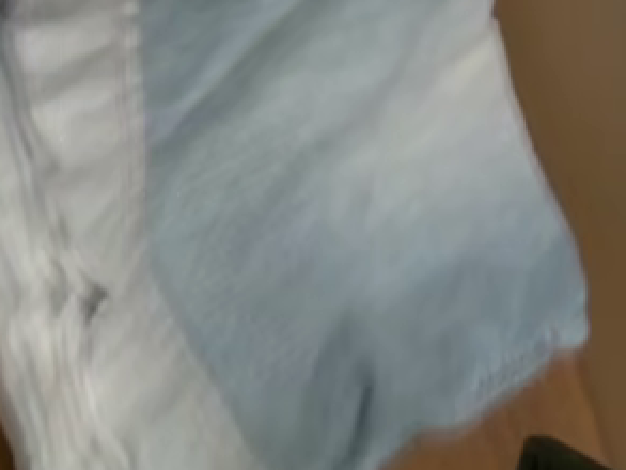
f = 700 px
If I'm looking through this camera, how far away is point (41, 392)? [centimeters]
15.2 cm

How far off is point (454, 456) from whoever took this picture? [centimeters]
32.7 cm

How much distance separates the camera from point (571, 28)? [centimeters]
33.8 cm

How far back from the lens is point (265, 92)? [centimeters]
26.5 cm

Which of these is closer to the viewer: point (63, 379) or point (595, 404)?
Point (63, 379)

If I'm looking through this camera, how far away is point (556, 124)? [centimeters]
36.1 cm

What's the distance between point (41, 392) and point (571, 28)? [centimeters]
28.8 cm

Based on this photo, what's the distance between point (63, 379) and point (454, 456)? [centimeters]
21.9 cm

